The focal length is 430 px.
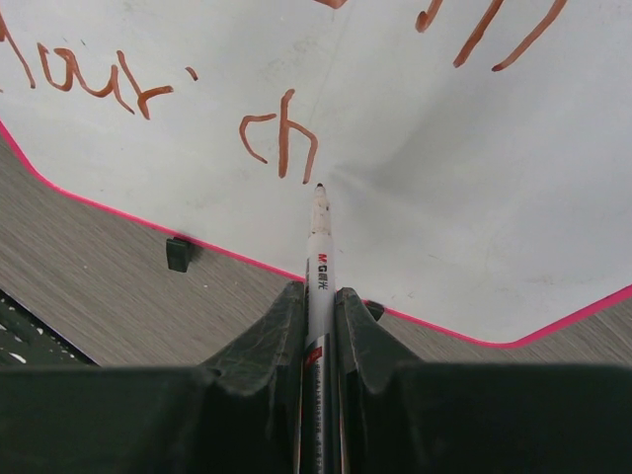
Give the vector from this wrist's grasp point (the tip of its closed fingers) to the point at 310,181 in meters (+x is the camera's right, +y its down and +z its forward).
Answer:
(-0.004, -0.047, 0.057)

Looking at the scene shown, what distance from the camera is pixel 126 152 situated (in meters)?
0.234

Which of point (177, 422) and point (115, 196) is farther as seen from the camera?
point (115, 196)

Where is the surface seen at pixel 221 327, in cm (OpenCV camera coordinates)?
(-7.3, 7.0, 33.4)

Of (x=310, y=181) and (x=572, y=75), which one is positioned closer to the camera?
(x=572, y=75)

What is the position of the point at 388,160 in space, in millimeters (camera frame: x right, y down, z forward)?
(31, -32, 179)

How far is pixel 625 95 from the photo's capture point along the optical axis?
125 millimetres

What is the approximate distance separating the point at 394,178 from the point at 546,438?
16.2 cm

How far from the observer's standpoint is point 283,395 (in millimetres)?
75

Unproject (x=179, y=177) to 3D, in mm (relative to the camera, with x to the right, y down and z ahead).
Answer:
(-76, -33, 240)

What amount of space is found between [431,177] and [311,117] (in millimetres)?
56

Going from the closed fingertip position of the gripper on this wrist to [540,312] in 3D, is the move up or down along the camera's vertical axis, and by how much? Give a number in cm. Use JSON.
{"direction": "down", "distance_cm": 2.5}

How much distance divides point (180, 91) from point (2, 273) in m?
0.255

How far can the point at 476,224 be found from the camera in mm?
196

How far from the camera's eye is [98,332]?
338 mm

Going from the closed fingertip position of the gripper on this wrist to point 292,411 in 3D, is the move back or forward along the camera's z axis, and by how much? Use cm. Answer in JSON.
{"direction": "back", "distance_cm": 5.8}

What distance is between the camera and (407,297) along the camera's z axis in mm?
282

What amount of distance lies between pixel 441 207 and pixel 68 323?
0.986 feet

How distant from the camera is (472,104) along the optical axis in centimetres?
14.3

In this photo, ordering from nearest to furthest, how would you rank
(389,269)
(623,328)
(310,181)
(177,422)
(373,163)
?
(177,422) < (373,163) < (310,181) < (389,269) < (623,328)

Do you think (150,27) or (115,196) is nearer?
(150,27)

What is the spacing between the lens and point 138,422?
0.104ft

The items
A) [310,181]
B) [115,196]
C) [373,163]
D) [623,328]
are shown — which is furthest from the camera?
[623,328]

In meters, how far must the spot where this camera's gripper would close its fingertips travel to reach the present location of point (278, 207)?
0.097

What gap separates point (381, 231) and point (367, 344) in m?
0.138

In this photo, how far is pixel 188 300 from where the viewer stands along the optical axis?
33.1cm

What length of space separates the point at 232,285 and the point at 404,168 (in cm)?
19.1
